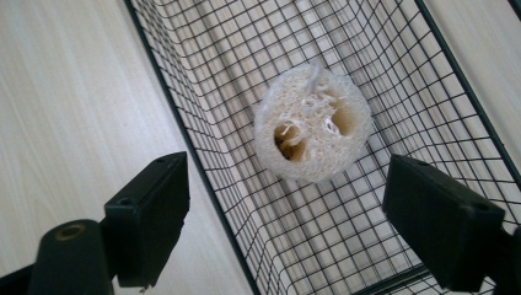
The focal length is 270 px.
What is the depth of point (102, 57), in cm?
24.0
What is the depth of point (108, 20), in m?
0.241
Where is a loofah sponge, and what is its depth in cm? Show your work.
Location: (311, 129)
Edges: (283, 177), (337, 76)
Size in pixels = sqrt((337 - 283)^2 + (177 - 76)^2) = 115 px
True size ≈ 5.9 cm
Depth = focal length * true size / size in pixels = 270 * 5.9 / 115 = 13.9 cm
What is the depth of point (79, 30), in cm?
24.4
